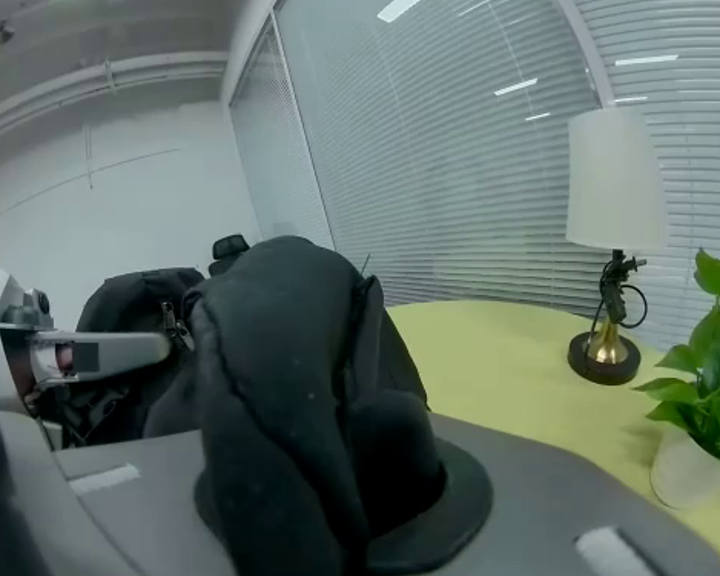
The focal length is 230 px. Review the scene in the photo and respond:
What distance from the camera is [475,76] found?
0.428m

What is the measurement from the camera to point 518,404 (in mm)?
297

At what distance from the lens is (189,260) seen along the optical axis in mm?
1750

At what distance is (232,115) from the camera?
1605 mm

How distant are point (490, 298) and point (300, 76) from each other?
127.7 centimetres

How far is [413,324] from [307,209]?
0.899m

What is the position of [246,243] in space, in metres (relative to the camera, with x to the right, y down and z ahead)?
(-1.017, -0.396, 1.919)

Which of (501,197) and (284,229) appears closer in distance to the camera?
(501,197)

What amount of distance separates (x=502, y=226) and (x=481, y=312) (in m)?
0.238

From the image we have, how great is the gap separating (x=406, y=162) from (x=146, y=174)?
2215 mm

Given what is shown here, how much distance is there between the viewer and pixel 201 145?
164.8 centimetres

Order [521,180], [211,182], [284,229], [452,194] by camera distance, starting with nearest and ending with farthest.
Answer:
[521,180] → [452,194] → [284,229] → [211,182]

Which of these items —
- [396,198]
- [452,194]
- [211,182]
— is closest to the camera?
[452,194]

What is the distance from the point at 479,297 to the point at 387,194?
1.546ft

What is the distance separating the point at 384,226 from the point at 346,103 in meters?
0.516

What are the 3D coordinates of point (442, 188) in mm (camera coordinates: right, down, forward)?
(249, -295, 637)

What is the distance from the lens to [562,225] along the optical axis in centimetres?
43.6

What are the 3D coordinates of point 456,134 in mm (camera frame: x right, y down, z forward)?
(268, -417, 538)

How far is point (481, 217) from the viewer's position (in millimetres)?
586

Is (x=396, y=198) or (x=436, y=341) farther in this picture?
(x=396, y=198)

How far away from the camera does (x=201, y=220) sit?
5.758 feet

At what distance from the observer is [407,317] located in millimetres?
692

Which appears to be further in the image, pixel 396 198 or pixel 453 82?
pixel 396 198
